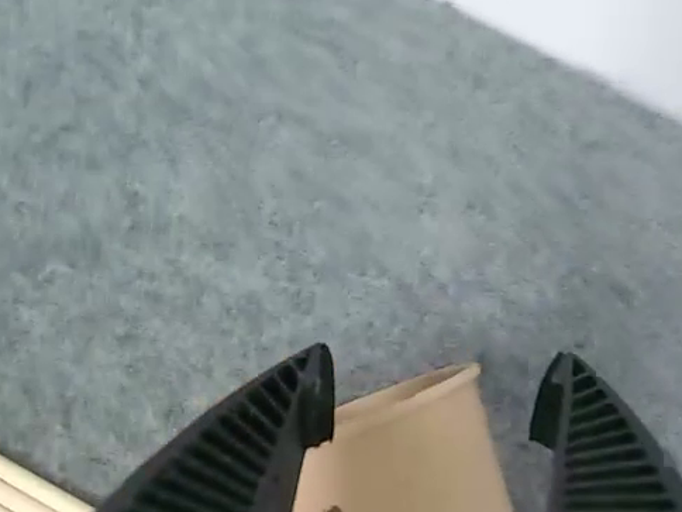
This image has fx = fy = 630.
**Question:** Could you estimate how far the spot at pixel column 169, row 377 is from the camera?
**Answer:** around 9.3 in

**Question:** Could you estimate how far the spot at pixel column 634, row 500 is from the camera?
**Answer:** around 3.4 in

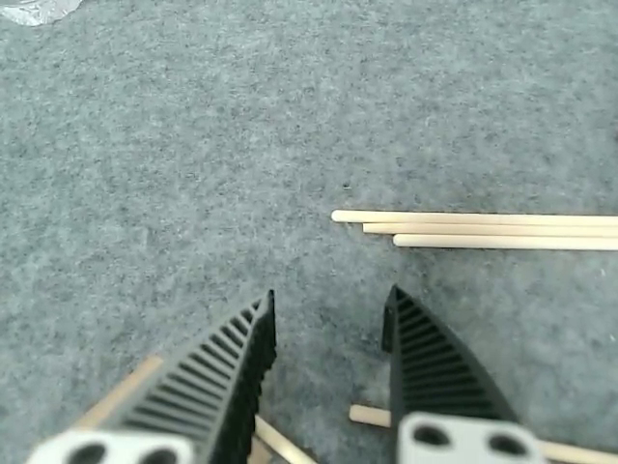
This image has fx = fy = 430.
**Question:** Could you estimate how far the spot at pixel column 474, row 147 is from the camera?
**Answer:** around 7.9 in

**Question:** Could you estimate how far the spot at pixel column 571, row 215 is from the camera?
**Answer:** around 7.2 in

